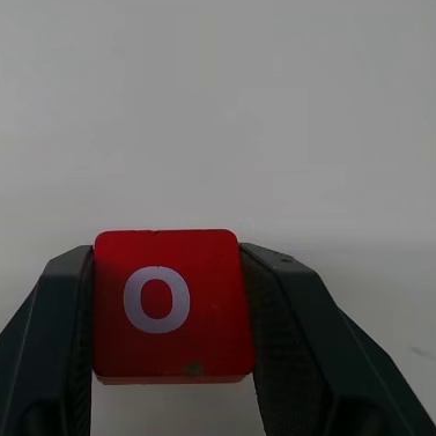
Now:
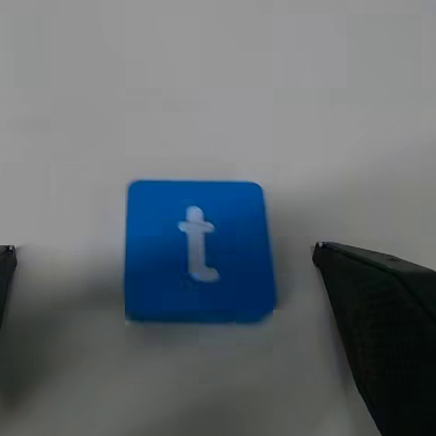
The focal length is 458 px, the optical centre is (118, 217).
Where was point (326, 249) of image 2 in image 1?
on the gripper
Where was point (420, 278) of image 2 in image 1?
on the gripper
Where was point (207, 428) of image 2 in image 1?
out of view
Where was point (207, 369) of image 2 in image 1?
out of view
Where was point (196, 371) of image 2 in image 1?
out of view
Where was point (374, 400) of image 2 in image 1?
on the gripper
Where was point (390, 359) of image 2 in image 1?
on the gripper
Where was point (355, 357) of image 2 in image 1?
on the gripper
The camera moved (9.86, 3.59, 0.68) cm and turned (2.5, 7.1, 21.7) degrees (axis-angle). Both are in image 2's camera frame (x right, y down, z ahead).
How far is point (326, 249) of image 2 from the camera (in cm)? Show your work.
Same point in image 1: it moves with the camera, so can't triangulate
Depth by eye ≈ 9.4 cm
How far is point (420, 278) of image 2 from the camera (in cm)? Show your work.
Same point in image 1: it moves with the camera, so can't triangulate
Depth by eye ≈ 7.3 cm
